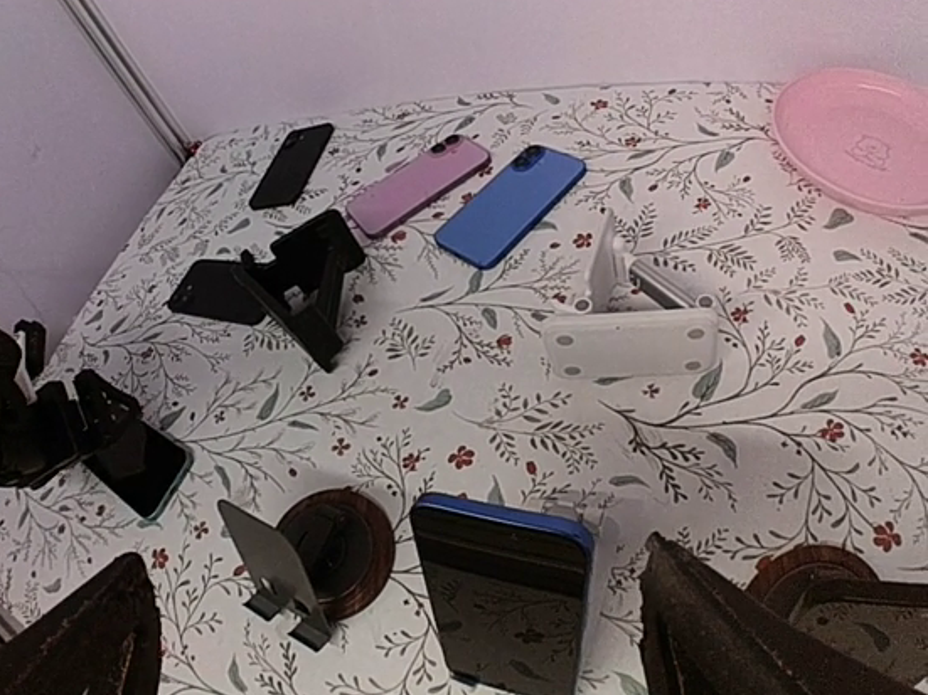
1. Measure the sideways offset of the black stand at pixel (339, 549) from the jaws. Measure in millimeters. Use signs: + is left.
33
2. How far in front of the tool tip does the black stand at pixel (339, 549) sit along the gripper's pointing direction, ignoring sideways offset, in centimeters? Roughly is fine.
18
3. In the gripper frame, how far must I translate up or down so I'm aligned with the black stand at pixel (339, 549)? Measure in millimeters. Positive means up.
-206
